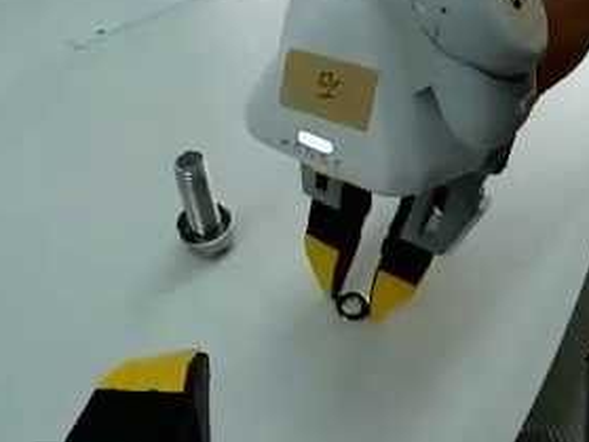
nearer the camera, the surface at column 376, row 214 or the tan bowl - can't see any tan bowl
